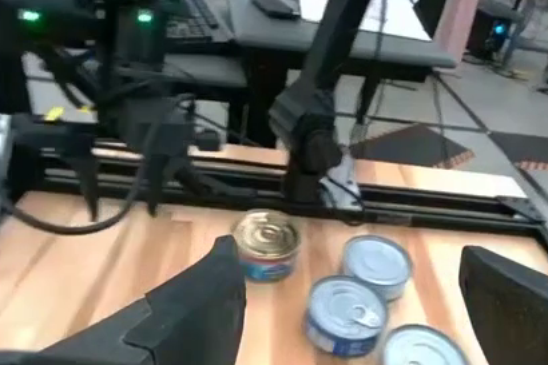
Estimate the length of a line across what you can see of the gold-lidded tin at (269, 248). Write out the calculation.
Real size ≈ 9.1 cm
Opposite edges: (257, 210), (280, 280)
Size in pixels = √((280 - 257)² + (280 - 210)²) = 74 px
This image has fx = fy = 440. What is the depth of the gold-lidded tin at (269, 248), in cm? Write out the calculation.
Depth = focal length × real size / size in pixels = 440 × 9.1 / 74 = 54.1 cm
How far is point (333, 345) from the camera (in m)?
0.428
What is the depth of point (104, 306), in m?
0.437
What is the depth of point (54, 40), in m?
0.347
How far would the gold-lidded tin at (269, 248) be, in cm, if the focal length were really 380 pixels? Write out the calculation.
Depth = focal length × real size / size in pixels = 380 × 9.1 / 74 = 46.7 cm
